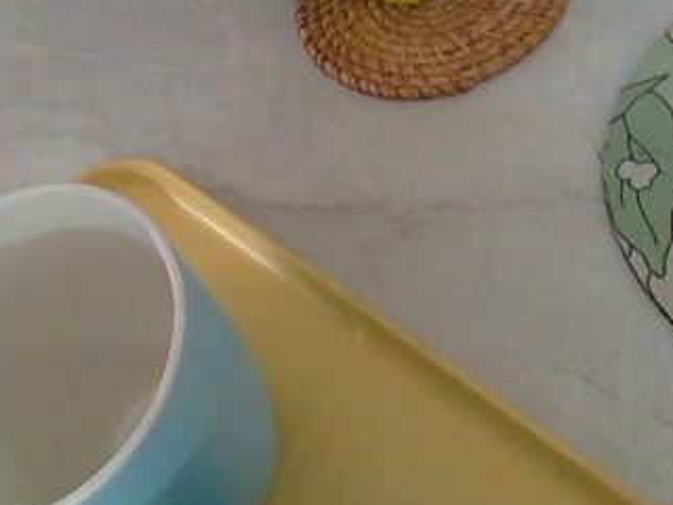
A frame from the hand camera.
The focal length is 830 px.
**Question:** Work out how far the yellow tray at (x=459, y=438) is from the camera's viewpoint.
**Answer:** Around 246 mm.

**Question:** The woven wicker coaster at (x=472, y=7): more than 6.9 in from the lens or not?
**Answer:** yes

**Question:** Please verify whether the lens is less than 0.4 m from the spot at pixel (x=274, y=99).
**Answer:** yes

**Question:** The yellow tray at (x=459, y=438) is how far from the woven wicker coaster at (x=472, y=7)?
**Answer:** approx 168 mm

